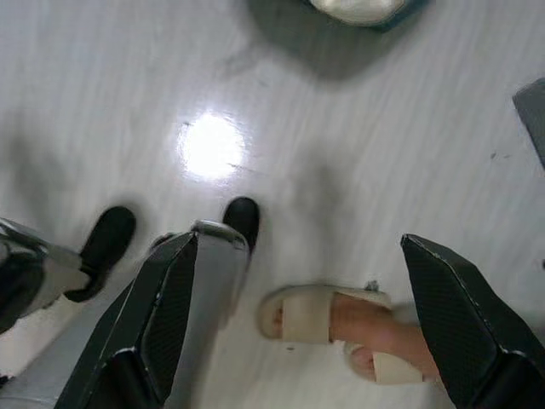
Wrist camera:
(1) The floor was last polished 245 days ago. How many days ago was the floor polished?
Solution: 245 days ago
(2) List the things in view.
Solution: Gripper fingers, feet, sandals, dark shoes, trouser legs, floor
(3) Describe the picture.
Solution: A downward view between two black gripper fingers shows a pale, shiny floor with people's feet in dark shoes and beige sandals.
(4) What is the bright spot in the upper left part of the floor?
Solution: A light reflection
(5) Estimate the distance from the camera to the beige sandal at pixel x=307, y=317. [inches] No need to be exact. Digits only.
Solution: 25
